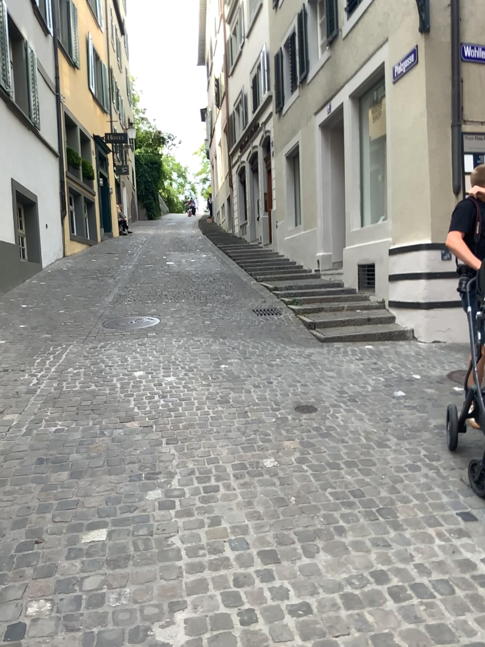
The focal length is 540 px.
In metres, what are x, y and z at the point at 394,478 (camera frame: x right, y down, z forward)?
(0.85, 0.90, 3.00)

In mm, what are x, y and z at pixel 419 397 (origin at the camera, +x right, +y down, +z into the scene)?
(1408, 636, 4246)

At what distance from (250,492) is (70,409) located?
178 cm

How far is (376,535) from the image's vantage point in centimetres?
247

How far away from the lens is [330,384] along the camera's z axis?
4609mm

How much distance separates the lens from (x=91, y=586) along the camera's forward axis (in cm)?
214

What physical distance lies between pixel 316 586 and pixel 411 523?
69 cm

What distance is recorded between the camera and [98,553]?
234 centimetres

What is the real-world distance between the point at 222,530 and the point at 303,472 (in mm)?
719

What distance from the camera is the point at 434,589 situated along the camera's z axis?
2123mm

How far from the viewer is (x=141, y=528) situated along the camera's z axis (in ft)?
8.30

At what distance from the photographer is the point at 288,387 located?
4547mm

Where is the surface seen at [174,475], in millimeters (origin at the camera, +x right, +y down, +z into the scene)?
(-382, 902, 3051)

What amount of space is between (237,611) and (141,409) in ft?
7.23

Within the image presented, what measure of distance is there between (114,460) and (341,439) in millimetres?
1448

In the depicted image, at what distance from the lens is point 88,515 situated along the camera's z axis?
2.63m

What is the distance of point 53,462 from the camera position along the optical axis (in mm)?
3201
